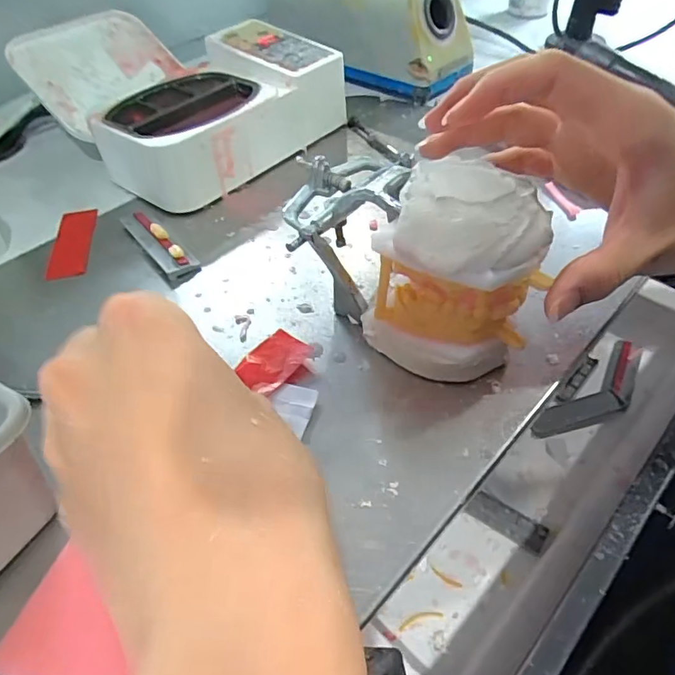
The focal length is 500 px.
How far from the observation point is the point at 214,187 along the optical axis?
37.5cm

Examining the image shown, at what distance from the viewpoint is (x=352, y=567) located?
197 millimetres

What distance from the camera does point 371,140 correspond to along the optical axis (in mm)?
433

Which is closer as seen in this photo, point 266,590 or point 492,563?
point 266,590

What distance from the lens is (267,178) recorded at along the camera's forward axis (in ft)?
1.330

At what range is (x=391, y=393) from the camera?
0.822 ft

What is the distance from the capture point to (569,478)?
401 millimetres

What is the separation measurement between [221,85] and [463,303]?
0.305 m

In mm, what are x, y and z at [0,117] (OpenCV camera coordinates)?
(-302, -197, 446)

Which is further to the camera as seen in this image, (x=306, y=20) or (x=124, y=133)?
(x=306, y=20)

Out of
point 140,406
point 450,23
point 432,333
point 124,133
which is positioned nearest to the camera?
point 140,406

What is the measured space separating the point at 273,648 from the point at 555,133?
248 mm

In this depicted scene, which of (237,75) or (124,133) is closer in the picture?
(124,133)

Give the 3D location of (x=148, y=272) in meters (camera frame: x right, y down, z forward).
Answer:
(-0.120, -0.041, 0.318)

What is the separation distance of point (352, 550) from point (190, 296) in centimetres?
17.8

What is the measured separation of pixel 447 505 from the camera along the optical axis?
21.4 centimetres

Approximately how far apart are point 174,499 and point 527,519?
0.334m

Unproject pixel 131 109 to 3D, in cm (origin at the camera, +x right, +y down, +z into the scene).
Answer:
(-15.8, -17.5, 38.4)

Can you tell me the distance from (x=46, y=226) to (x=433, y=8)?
38.3cm

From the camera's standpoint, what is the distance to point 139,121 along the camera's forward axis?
0.369 metres

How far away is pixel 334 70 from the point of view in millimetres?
422

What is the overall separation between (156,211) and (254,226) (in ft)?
0.266

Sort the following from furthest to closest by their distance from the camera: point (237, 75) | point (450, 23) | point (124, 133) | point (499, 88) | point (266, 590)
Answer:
1. point (450, 23)
2. point (237, 75)
3. point (124, 133)
4. point (499, 88)
5. point (266, 590)
